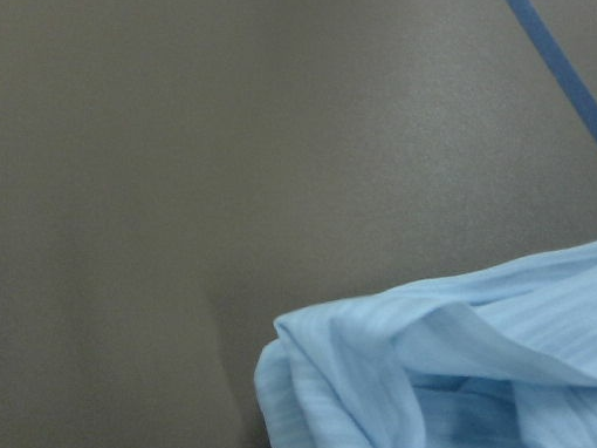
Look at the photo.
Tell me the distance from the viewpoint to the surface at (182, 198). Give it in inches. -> 8.5in
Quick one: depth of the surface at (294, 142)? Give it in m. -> 0.224m
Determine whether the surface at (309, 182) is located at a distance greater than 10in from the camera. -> no
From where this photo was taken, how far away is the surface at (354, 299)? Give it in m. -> 0.181m
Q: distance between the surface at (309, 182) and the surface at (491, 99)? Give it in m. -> 0.086m
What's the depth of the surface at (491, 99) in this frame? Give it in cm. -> 22.8cm
